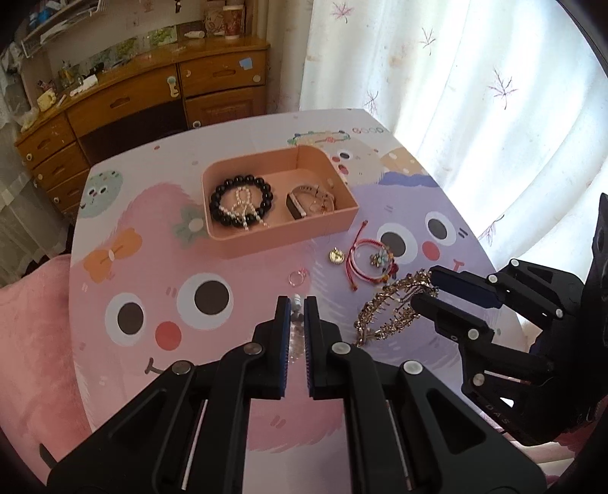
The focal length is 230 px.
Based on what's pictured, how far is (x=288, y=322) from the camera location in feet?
0.336

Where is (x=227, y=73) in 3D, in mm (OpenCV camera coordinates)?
(-266, -621, 690)

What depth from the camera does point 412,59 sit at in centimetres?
31.6

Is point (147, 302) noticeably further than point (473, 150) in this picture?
No

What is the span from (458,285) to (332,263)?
0.561 ft

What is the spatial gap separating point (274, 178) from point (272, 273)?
154 millimetres

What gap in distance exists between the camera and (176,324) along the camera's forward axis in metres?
0.225

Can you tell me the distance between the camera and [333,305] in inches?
10.15

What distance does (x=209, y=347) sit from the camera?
8.59 inches

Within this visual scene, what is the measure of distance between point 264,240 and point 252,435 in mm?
221

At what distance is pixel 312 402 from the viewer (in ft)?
0.650

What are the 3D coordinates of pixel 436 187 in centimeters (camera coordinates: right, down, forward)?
(27.0, -10.0, 39.3)

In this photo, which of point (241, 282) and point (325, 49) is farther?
point (325, 49)

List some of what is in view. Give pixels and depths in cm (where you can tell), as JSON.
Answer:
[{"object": "peach tray", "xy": [289, 238], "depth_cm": 27.9}, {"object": "red cord bracelet", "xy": [367, 262]}, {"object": "black bead bracelet", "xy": [241, 205]}]

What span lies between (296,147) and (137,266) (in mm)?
278

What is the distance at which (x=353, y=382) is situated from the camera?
61mm

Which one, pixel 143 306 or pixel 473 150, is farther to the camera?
pixel 473 150

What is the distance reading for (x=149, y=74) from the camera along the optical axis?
0.545 meters
